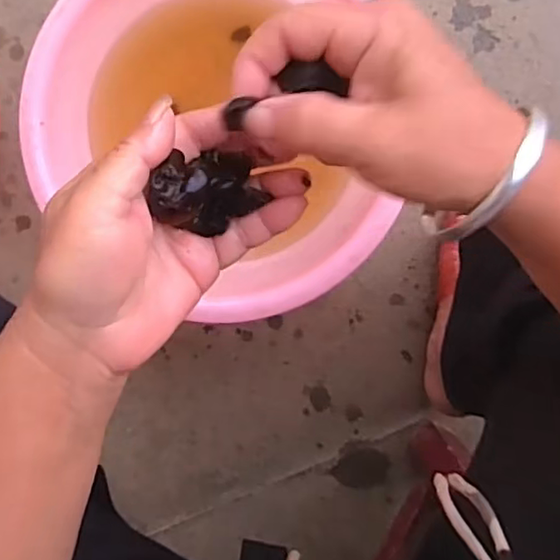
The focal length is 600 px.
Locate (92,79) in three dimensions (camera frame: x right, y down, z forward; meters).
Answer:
(-0.189, -0.201, 0.548)

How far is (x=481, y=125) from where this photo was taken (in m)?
0.212

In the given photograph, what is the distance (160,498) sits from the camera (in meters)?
0.754

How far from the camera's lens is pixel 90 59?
0.537 metres

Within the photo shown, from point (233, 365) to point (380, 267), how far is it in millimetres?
205

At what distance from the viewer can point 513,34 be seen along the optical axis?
0.645 metres

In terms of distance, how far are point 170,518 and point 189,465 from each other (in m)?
0.077

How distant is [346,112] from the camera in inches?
8.26

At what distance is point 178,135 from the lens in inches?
10.07

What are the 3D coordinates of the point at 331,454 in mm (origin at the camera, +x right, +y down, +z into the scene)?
(50, 194, 747)

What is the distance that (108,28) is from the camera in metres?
0.531

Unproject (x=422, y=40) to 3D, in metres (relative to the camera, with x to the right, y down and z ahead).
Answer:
(0.047, -0.084, 0.203)

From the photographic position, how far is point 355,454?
0.745m

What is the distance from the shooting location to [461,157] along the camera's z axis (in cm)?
21.0

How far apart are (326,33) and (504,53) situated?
1.693 feet
